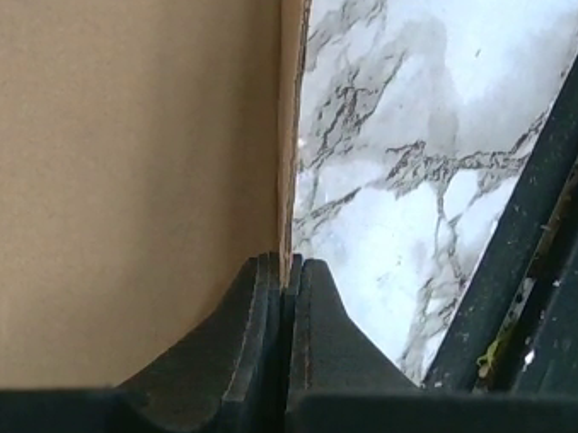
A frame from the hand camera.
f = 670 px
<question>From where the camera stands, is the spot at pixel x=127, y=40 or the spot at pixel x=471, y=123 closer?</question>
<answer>the spot at pixel x=127, y=40</answer>
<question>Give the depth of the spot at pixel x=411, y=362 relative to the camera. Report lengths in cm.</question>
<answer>19.9 cm</answer>
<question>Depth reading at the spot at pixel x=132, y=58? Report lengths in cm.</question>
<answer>16.9 cm</answer>
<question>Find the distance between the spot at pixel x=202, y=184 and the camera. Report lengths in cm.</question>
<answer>17.6 cm</answer>
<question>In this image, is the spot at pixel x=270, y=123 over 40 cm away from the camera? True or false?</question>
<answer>false</answer>
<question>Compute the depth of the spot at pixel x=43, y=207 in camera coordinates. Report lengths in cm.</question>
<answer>16.3 cm</answer>
